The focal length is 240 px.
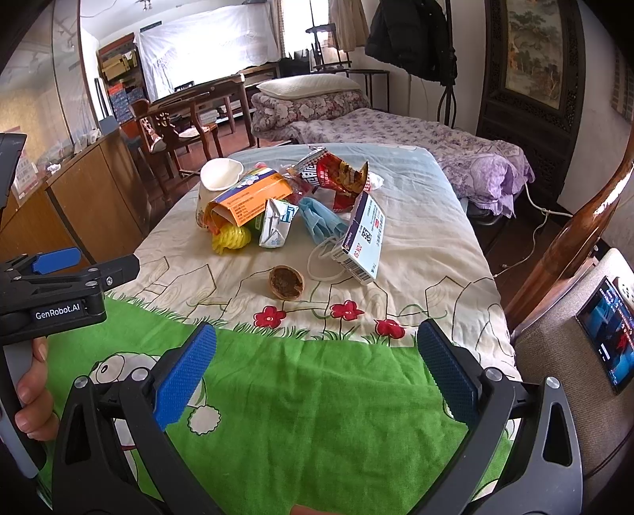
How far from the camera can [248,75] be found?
268.0 cm

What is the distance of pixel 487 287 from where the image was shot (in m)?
0.201

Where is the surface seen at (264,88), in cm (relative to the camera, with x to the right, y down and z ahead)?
(-37.1, -114.9, 138.3)

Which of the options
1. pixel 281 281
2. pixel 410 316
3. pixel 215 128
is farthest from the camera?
pixel 215 128

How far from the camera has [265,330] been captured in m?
0.185

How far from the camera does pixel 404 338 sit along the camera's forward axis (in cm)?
17.1

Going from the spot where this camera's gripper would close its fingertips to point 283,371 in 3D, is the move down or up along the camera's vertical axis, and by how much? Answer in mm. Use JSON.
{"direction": "down", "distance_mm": 43}

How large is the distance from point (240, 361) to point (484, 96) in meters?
1.506

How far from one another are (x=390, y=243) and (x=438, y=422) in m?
0.188

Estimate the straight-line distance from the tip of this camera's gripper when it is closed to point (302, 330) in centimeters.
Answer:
6.2

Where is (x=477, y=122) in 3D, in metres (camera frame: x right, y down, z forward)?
(0.985, -0.810, 1.102)

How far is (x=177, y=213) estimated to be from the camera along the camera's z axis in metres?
0.365

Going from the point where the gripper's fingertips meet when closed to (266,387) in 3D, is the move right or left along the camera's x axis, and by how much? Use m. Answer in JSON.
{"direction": "left", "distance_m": 0.034}

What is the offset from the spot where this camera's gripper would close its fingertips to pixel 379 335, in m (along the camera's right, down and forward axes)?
(0.046, 0.026, 0.045)

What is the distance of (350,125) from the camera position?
1384 mm

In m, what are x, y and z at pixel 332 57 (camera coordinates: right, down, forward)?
(0.147, -1.931, 1.822)

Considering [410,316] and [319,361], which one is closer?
[319,361]

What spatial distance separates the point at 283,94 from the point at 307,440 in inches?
64.92

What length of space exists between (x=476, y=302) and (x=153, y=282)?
1.099 feet

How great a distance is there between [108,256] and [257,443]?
887 millimetres

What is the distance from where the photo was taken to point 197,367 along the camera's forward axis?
0.083 metres

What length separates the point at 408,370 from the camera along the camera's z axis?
149 mm

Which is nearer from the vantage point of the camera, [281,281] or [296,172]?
[281,281]

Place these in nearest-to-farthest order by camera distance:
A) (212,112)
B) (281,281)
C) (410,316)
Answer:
(410,316) → (281,281) → (212,112)

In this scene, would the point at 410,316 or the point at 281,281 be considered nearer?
the point at 410,316

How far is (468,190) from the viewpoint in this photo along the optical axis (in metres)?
0.606

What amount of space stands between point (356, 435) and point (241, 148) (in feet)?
7.817
